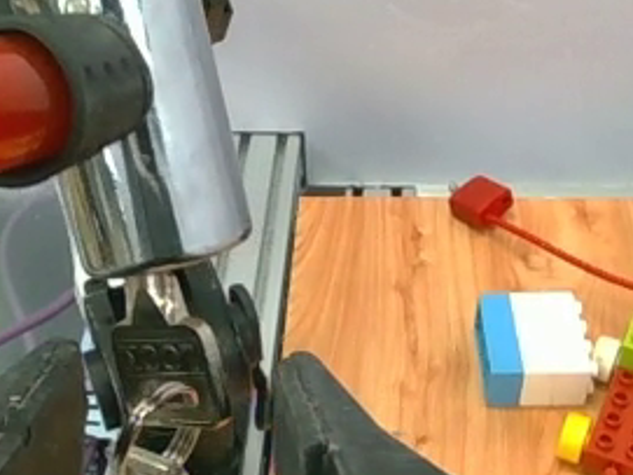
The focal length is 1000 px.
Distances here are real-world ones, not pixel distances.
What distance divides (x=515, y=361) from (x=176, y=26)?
1.658 feet

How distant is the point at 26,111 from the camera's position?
0.093 meters

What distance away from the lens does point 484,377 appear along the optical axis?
621 millimetres

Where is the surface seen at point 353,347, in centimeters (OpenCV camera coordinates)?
(2.2, 7.1, 65.3)

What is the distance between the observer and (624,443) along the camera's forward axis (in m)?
0.564

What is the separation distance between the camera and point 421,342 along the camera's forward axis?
0.656m

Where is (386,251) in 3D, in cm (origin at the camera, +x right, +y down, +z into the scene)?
(4.7, 1.0, 71.7)

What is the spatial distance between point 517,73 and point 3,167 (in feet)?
2.292

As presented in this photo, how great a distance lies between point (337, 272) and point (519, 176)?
20.2cm

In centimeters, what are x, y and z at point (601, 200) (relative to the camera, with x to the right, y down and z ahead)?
(20.3, -2.7, 74.6)

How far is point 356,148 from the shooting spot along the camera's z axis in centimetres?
81.8

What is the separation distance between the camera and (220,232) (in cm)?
12.9

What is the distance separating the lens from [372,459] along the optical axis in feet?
0.315

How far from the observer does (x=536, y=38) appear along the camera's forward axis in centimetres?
73.8

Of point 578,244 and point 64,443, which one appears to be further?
point 578,244

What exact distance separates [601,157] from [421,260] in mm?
193

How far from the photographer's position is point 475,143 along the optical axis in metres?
0.804

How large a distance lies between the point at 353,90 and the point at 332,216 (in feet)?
0.340
